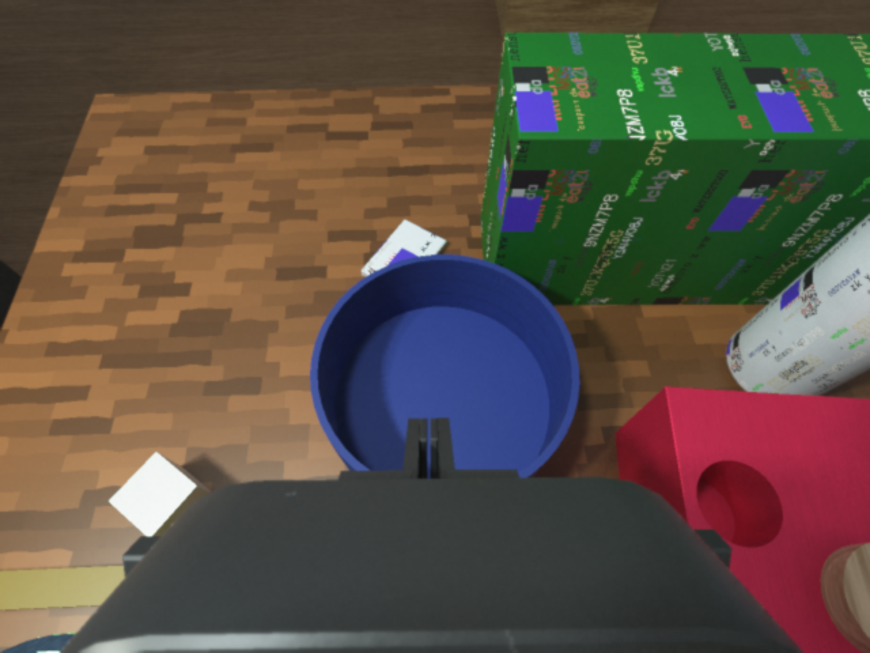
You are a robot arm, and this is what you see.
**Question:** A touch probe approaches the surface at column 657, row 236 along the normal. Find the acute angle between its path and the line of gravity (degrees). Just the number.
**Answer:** 90

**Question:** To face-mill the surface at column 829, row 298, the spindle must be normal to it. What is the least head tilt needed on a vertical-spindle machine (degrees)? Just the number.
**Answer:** 90

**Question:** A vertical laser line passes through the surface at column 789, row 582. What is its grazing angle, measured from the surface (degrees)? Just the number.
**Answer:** 90

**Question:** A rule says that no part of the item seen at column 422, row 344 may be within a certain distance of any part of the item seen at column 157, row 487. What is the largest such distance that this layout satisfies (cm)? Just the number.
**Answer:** 6.5

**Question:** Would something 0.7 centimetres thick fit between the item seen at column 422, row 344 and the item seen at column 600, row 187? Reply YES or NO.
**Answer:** NO

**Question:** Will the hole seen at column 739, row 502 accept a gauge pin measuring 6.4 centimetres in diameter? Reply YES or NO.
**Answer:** NO

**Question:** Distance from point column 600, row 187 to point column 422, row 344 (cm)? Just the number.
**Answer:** 13.4

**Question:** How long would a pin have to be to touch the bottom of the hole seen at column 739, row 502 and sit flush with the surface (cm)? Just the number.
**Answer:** 3.6

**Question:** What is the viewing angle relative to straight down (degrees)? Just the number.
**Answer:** 29

